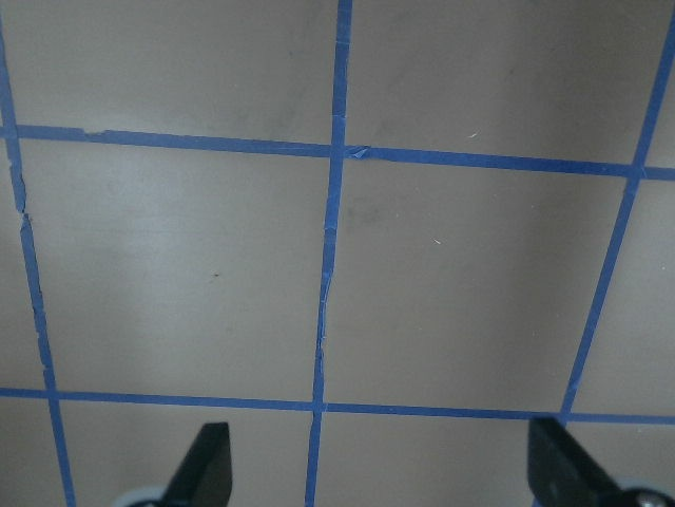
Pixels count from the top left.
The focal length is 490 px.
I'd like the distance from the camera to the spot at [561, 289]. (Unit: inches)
16.6

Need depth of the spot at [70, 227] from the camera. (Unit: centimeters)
38.8

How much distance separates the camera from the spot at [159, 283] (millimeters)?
409

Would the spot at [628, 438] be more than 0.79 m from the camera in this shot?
no

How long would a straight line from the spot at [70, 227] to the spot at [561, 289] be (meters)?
0.410

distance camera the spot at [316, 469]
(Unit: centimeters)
48.6

